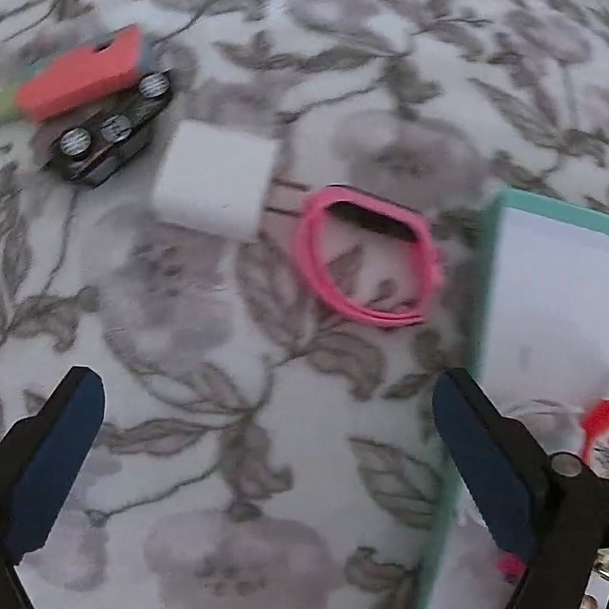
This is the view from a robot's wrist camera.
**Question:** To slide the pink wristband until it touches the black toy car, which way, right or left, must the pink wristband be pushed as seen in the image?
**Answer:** Left.

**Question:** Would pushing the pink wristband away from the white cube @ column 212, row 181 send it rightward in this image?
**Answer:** Yes.

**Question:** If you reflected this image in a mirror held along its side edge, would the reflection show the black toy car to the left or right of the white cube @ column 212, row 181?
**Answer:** Right.

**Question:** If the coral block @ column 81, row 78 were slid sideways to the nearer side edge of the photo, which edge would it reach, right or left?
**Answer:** Left.

